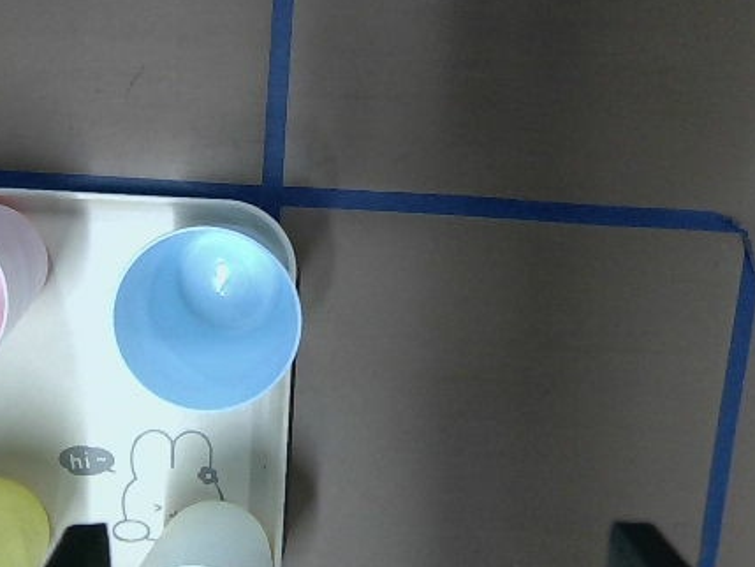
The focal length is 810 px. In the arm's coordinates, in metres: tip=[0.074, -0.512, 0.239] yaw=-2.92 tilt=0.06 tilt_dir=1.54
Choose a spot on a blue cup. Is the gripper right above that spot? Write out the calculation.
Blue cup: pixel (206, 317)
Where the gripper would land: (336, 282)
Gap right in the image ≈ -0.064 m
Gap up in the image ≈ -0.016 m
Image right, in the arm's axes = (cos(yaw), sin(yaw)) = (cos(-2.92), sin(-2.92)) = (-0.976, -0.220)
Image up, in the arm's axes = (-sin(yaw), cos(yaw)) = (0.220, -0.976)
Move = gap right × image right + gap up × image up = -0.064 × (-0.976, -0.220) + (-0.016) × (0.220, -0.976) = (0.059, 0.030) m
New position = tip + move = (0.074, -0.512) + (0.059, 0.030) = (0.133, -0.482) m
Distance to move = √(0.059² + 0.030²) = 0.066 m
Lined up (within 0.02 m)? 0.066 ≥ 0.02, so no
